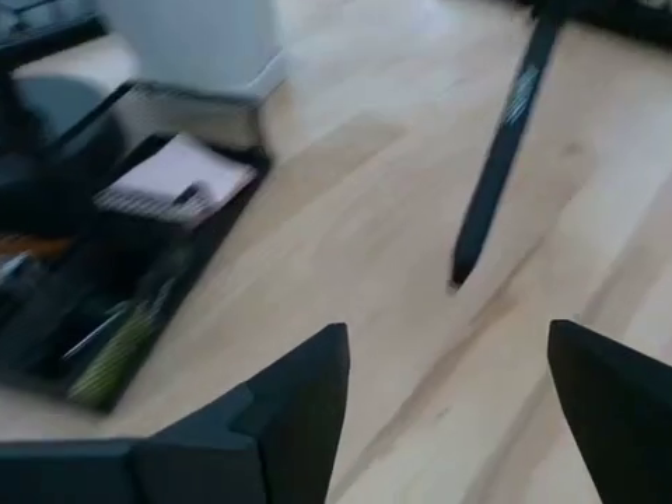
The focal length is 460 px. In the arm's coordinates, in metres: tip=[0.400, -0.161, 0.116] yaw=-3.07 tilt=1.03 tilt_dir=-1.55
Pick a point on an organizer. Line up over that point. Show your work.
Organizer: at (56, 336)
Where the gripper would land: (404, 470)
Gap right in the image ≈ -0.178 m
Gap up in the image ≈ 0.058 m
Image right, in the arm's axes = (cos(yaw), sin(yaw)) = (cos(-3.07), sin(-3.07)) = (-0.997, -0.072)
Image up, in the arm's axes = (-sin(yaw), cos(yaw)) = (0.072, -0.997)
Move = gap right · image right + gap up · image up = -0.178 · (-0.997, -0.072) + 0.058 · (0.072, -0.997) = (0.182, -0.045) m
New position = tip + move = (0.400, -0.161) + (0.182, -0.045) = (0.582, -0.206) m
Length of the move = √(0.182² + (-0.045)²) = 0.187 m
Lined up before the move (within 0.02 m)? 0.187 ≥ 0.02, so no
